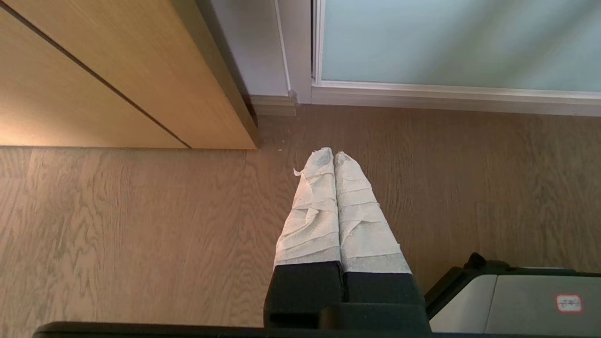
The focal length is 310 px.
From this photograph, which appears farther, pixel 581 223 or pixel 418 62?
pixel 581 223

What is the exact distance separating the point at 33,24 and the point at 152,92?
153mm

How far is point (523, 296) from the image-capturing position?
41.6 cm

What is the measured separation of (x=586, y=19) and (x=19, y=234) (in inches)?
46.36

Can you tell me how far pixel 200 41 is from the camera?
34.9 centimetres

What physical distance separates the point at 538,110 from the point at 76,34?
2.995 ft

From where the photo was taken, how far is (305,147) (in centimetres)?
74.0

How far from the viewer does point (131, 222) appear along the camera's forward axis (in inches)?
27.70

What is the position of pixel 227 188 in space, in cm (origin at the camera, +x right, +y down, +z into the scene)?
(-17.5, 3.6, 72.0)

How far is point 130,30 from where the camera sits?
312 mm

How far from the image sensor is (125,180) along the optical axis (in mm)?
725

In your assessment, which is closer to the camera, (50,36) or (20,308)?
(50,36)

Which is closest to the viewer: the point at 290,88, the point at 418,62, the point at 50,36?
the point at 50,36

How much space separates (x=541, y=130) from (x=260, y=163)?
2.265 ft

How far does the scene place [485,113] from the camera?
2.479 ft

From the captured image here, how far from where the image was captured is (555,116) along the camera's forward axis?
2.461 feet

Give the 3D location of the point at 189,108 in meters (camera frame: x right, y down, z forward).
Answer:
(-0.184, -0.107, 0.503)
